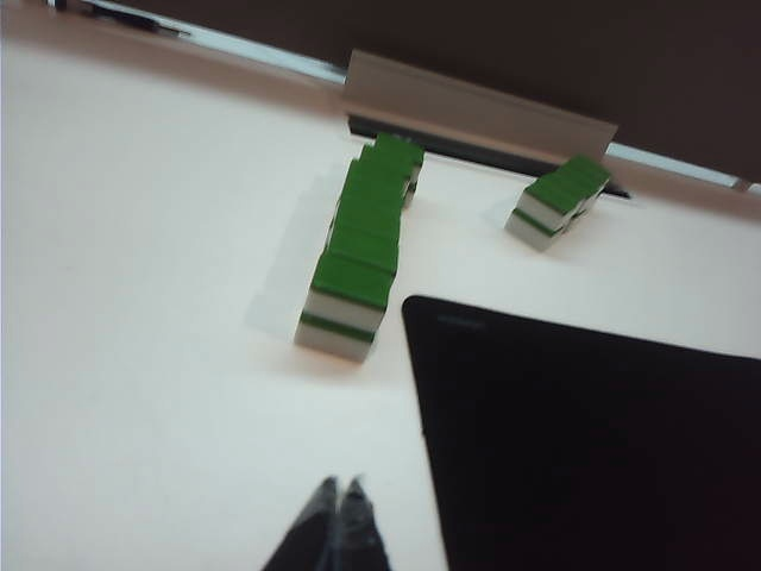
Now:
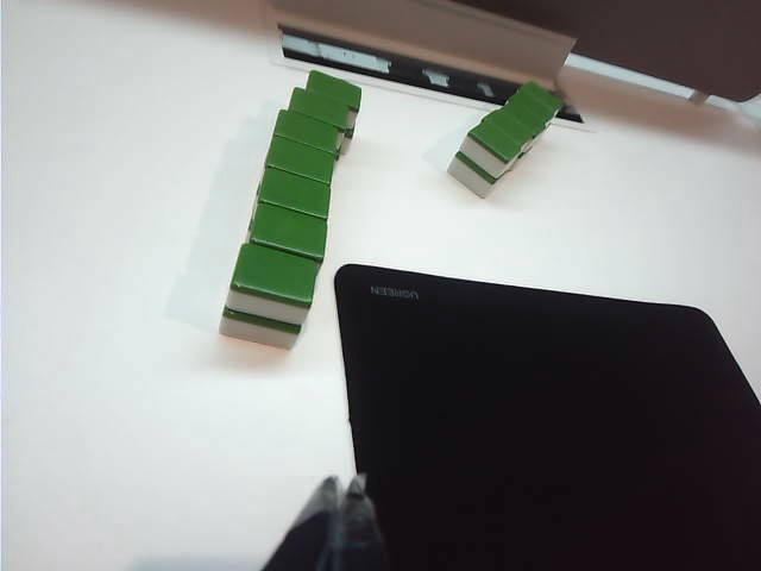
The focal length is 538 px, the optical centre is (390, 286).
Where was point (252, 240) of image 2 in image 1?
[330, 252]
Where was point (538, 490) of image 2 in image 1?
[632, 523]
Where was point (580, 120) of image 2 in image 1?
[628, 196]
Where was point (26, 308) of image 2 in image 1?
[118, 307]
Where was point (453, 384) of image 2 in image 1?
[529, 410]
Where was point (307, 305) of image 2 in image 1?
[381, 309]
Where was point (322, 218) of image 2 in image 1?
[394, 240]
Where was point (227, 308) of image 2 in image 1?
[304, 313]
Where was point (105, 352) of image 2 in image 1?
[187, 349]
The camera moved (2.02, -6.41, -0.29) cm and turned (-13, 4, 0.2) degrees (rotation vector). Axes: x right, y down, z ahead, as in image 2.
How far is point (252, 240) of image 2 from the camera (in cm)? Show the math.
Same point in image 1: (330, 252)
Lens distortion: small
With the camera's turn undone = (330, 252) rotated by (13, -4, -0.2) degrees = (288, 125)
Disparity in y = 125 - 240 = -115 px
Pixels from centre = 125 - 286 = -161 px
Depth = (focal length * move down - pixels from centre * move ahead) / disparity = (538 * (-6.41) - (-161) * (-0.29)) / (-115) = (-3448.58 - 46.69) / (-115) = -3495.27 / (-115) = 30.4 cm
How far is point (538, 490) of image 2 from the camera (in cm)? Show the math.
Same point in image 1: (632, 523)
Lens distortion: small
With the camera's turn undone = (632, 523) rotated by (13, -4, -0.2) degrees = (574, 383)
Disparity in y = 383 - 490 = -107 px
Pixels from centre = 383 - 286 = 97 px
Depth = (focal length * move down - pixels from centre * move ahead) / disparity = (538 * (-6.41) - 97 * (-0.29)) / (-107) = (-3448.58 - (-28.13)) / (-107) = -3420.45 / (-107) = 32.0 cm
